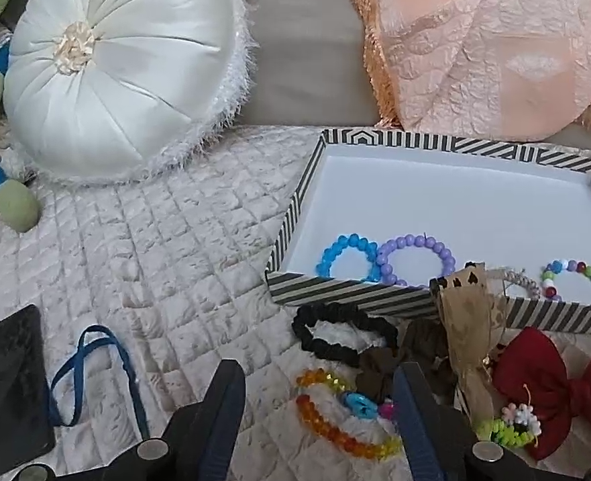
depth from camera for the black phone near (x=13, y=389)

27.1 cm

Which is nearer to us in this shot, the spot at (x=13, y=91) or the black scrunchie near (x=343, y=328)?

The black scrunchie near (x=343, y=328)

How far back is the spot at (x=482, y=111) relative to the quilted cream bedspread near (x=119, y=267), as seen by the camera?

10.8 cm

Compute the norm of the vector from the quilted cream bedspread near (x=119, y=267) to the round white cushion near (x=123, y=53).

26.1 cm

